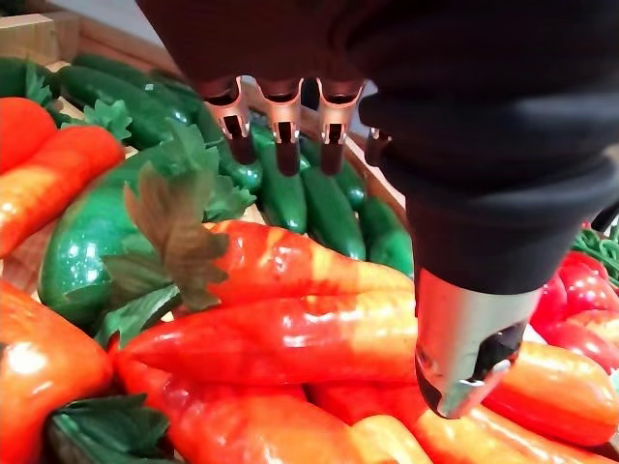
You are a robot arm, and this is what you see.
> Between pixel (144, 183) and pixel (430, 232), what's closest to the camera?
pixel (430, 232)
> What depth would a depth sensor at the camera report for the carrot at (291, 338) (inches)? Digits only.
4.6
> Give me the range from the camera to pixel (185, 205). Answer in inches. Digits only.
4.8
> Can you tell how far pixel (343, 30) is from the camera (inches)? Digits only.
2.2
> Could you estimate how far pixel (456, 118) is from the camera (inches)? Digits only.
1.9
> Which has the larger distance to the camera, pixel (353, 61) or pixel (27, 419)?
pixel (27, 419)
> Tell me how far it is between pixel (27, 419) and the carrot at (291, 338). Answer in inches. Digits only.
3.4
